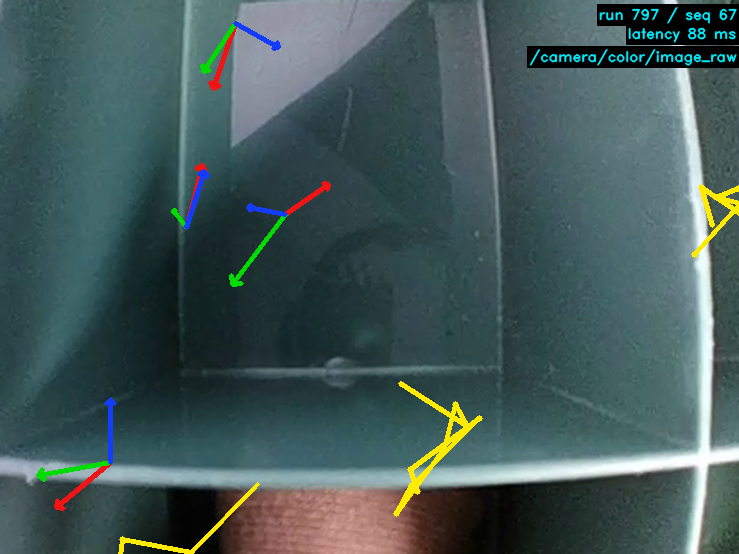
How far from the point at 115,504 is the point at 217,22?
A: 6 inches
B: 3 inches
B
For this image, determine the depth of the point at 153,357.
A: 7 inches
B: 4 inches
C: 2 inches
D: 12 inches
B
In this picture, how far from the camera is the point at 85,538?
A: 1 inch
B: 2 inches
B
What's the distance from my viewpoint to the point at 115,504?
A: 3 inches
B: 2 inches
A
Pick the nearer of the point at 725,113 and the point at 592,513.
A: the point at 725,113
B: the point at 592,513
B
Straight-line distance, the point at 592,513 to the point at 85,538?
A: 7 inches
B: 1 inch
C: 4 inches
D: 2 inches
D
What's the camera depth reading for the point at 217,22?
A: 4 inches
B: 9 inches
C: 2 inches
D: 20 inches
A
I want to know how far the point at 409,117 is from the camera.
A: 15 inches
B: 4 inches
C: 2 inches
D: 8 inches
B
